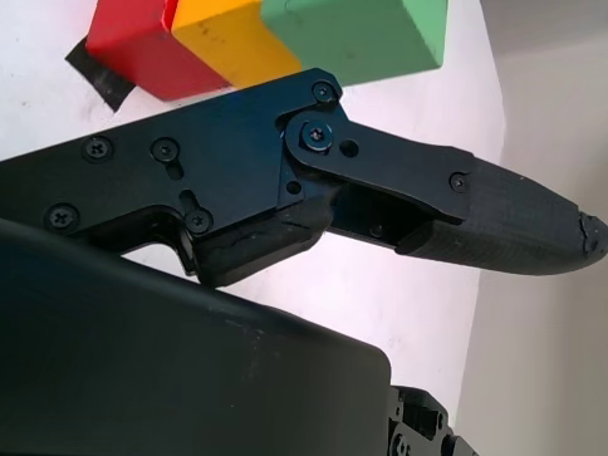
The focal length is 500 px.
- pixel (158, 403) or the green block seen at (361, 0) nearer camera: pixel (158, 403)
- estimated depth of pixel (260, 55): 199 millimetres
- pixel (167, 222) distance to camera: 85 millimetres
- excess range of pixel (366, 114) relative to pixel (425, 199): 345 millimetres
